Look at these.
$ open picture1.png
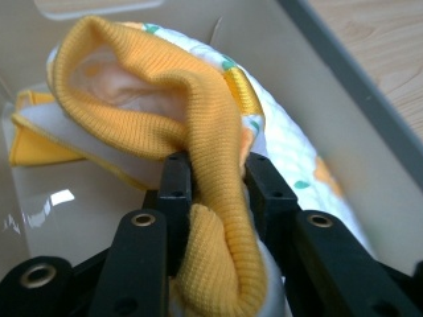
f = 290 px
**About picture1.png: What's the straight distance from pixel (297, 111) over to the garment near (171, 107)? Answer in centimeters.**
10.9

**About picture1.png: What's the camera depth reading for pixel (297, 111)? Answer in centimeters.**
19.0

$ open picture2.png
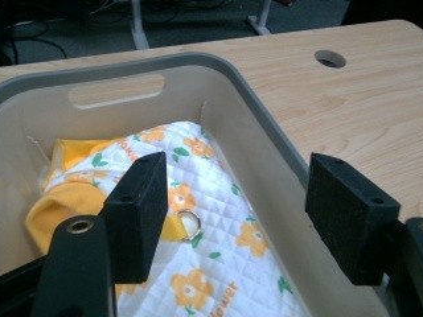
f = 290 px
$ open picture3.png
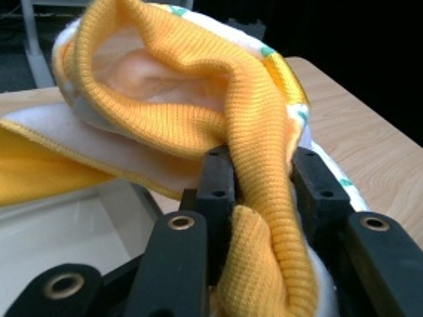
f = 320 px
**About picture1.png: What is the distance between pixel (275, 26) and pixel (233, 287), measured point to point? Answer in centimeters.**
16.7

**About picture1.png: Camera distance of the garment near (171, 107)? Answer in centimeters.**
10.7

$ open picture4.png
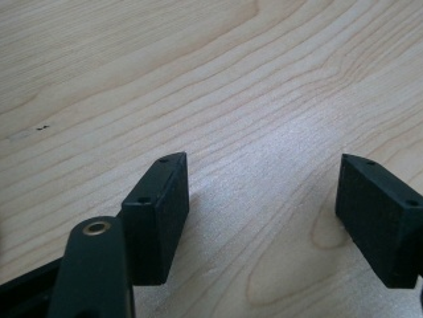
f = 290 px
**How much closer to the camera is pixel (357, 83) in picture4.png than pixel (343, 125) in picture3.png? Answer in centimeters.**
37.5

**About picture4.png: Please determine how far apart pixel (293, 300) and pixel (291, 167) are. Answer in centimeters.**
4.9

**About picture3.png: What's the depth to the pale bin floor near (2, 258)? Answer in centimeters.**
25.6

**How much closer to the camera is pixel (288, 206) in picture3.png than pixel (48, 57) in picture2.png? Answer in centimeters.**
134.9

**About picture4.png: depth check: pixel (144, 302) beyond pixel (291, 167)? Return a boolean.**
false

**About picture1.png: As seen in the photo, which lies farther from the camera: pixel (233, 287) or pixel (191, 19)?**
pixel (191, 19)

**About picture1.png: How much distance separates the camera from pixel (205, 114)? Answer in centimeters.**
9.3

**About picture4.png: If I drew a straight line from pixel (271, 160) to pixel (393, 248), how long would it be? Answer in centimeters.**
5.9

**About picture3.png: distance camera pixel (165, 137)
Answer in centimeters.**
10.1

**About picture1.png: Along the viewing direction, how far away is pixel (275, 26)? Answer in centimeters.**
18.5

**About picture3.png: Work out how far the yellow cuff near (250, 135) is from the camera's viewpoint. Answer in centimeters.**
9.2

